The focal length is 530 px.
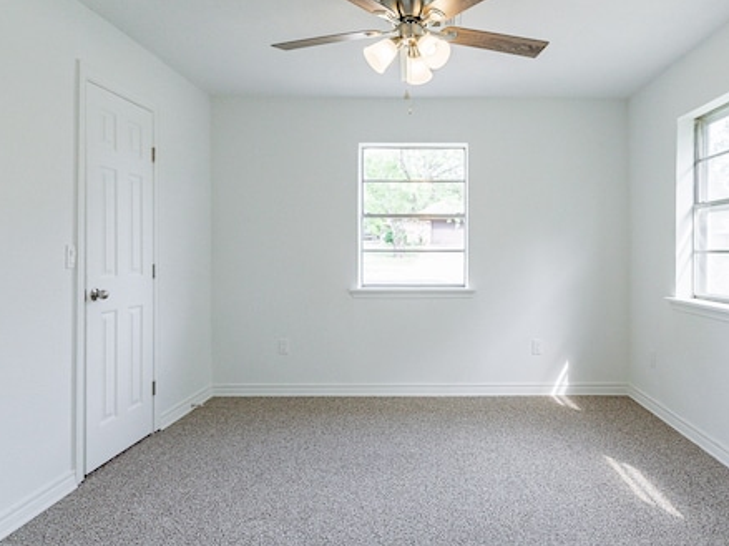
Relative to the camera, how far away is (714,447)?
9.32 feet

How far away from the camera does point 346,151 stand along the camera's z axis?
437 centimetres

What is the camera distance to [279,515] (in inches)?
95.5

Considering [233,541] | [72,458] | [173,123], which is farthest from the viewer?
[173,123]

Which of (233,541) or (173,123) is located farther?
(173,123)

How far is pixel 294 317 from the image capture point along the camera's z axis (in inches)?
175

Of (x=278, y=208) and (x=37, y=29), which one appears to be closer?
(x=37, y=29)

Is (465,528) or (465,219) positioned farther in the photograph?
(465,219)

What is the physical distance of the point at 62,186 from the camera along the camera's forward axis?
2749 millimetres

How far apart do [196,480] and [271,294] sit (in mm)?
1850

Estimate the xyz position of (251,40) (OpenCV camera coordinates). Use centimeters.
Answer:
(-66, -139, 323)

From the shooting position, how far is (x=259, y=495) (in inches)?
104

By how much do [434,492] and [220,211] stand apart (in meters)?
2.91

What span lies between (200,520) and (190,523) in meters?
0.04

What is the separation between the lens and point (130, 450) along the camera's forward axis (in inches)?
130

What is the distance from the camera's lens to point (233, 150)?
4.46 m

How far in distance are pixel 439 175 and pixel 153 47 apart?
224 centimetres

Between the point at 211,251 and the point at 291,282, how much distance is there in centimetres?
70

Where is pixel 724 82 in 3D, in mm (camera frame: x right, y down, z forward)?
(2000, -1059, 2724)

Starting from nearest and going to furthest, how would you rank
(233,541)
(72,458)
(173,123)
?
1. (233,541)
2. (72,458)
3. (173,123)

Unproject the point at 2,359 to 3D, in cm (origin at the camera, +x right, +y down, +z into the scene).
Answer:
(-150, 36, 239)

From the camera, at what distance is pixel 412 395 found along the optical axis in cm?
432

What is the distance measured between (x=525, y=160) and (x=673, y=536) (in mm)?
2979
